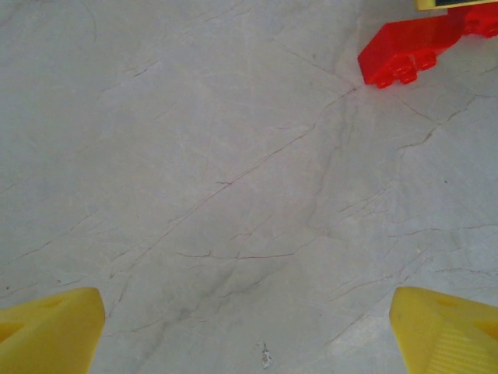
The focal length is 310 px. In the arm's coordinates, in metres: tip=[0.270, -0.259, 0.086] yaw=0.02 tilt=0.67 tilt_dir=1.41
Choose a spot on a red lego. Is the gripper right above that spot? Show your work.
Red lego: pixel (405, 47)
Spot straight below the gripper: (227, 281)
Offset right in the picture ≈ 0.090 m
Offset up in the picture ≈ 0.118 m
Picture right, in the arm's axes = (cos(yaw), sin(yaw)) = (cos(0.02), sin(0.02)) = (1.000, 0.020)
Picture up, in the arm's axes = (-sin(yaw), cos(yaw)) = (-0.020, 1.000)
Move = offset right × picture right + offset up × picture up = 0.090 × (1.000, 0.020) + 0.118 × (-0.020, 1.000) = (0.088, 0.120) m
Goal = tip + move = (0.270, -0.259) + (0.088, 0.120) = (0.358, -0.139) m
Distance to move = √(0.088² + 0.120²) = 0.149 m
Lined up (within 0.02 m)? 0.149 ≥ 0.02, so no
